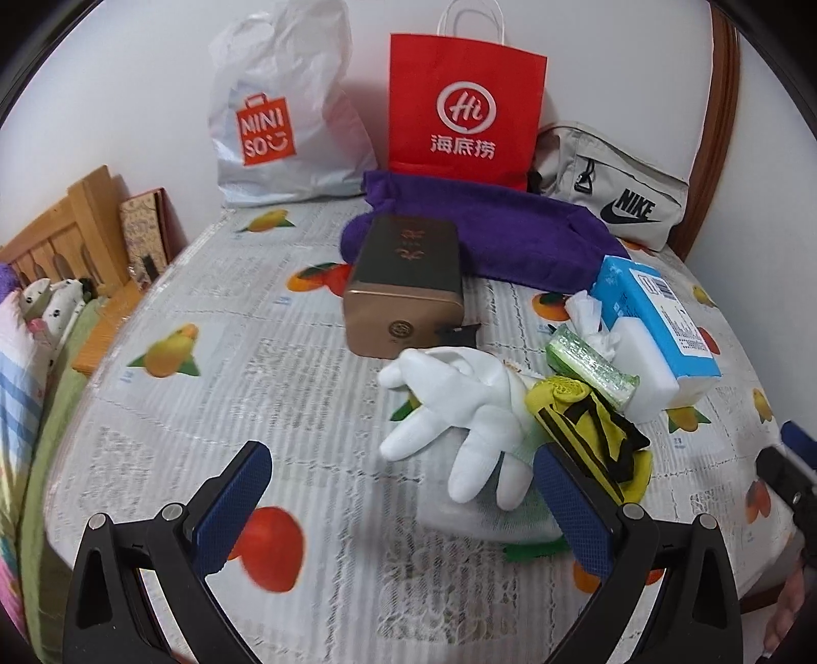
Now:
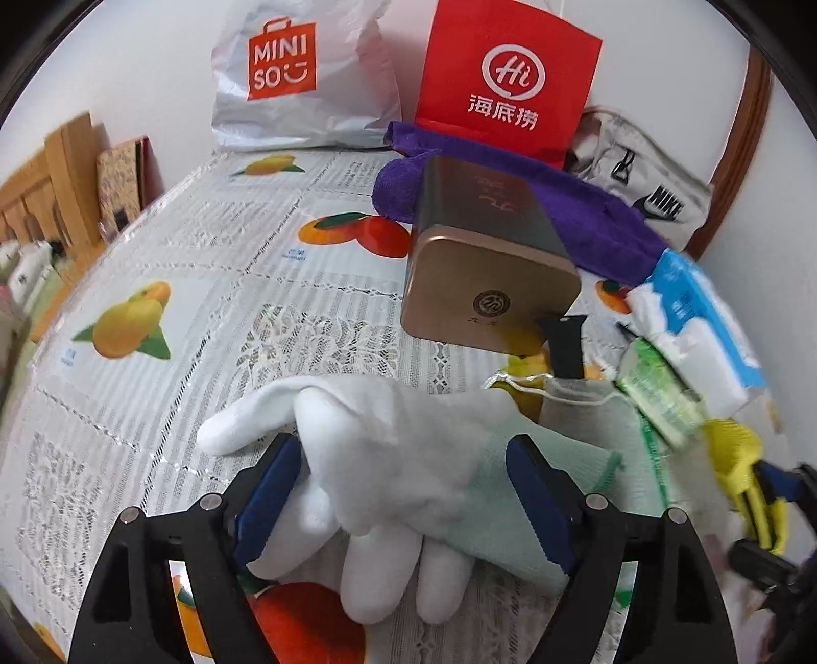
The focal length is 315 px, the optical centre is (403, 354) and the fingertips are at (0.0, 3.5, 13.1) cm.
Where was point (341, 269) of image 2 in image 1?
[314, 310]
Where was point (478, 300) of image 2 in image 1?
[391, 328]
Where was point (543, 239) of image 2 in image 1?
[436, 279]
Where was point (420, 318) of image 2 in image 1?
[358, 343]
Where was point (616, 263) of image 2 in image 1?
[556, 275]
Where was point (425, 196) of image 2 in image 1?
[359, 254]
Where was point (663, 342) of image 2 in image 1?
[592, 343]
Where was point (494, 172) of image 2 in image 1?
[424, 221]
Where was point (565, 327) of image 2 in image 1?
[459, 336]
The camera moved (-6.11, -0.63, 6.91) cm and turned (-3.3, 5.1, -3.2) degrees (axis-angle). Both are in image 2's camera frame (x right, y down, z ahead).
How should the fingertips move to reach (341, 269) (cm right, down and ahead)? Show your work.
In image 1: (314, 310)
Lens distortion: small
Without the rotation = (314, 310) rotated by (3.3, -5.1, 3.2) degrees = (285, 284)
Shift in x = 285 - 341 = -56 px
Pixels from centre = 285 - 403 = -118 px
Depth = (focal length · move right - pixels from centre · move ahead) / shift = (315 · (-6.11) - (-118) · 6.91) / (-56) = (-1924.65 - (-815.38)) / (-56) = -1109.27 / (-56) = 19.8 cm
Right of the camera ≈ -4.0 cm
Down from the camera ≈ -5.6 cm
From the fingertips = (right, down, depth) - fingertips = (-4.0, -5.6, 19.8) - (0.0, 3.5, 13.1) = (-4.0, -9.1, 6.7) cm
Between the fingers? no
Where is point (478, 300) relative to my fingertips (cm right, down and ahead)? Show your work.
In image 1: (391, 328)
Lens distortion: small
Without the rotation = (391, 328) rotated by (3.3, -5.1, 3.2) degrees = (365, 308)
Shift in x = 365 - 478 = -113 px
Pixels from centre = 365 - 403 = -38 px
Depth = (focal length · move right - pixels from centre · move ahead) / shift = (315 · (-6.11) - (-38) · 6.91) / (-113) = (-1924.65 - (-262.58)) / (-113) = -1662.07 / (-113) = 14.7 cm
Right of the camera = (x - centre x) · depth / focal length = (478 - 403) · 14.7 / 315 = 3.5 cm
Down from the camera = (y - centre y) · depth / focal length = (300 - 354) · 14.7 / 315 = -2.5 cm
From the fingertips = (right, down, depth) - fingertips = (3.5, -2.5, 14.7) - (0.0, 3.5, 13.1) = (3.5, -6.0, 1.6) cm
Between the fingers? no
